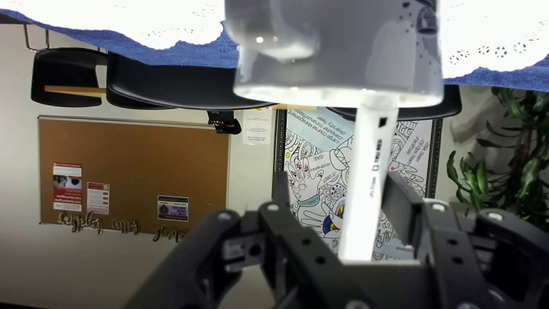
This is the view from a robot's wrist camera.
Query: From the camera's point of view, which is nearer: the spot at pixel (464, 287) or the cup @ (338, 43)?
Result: The spot at pixel (464, 287) is closer to the camera.
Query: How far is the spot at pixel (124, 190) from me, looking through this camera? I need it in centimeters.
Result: About 300.0cm from the camera.
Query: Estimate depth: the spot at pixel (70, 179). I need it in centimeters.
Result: The camera is 306.9cm from the spot at pixel (70, 179).
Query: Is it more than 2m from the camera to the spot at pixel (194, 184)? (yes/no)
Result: Yes
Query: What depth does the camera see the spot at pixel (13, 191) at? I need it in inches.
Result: 124.5in from the camera.
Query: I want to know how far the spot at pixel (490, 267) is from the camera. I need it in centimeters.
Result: It's 11.6cm away.
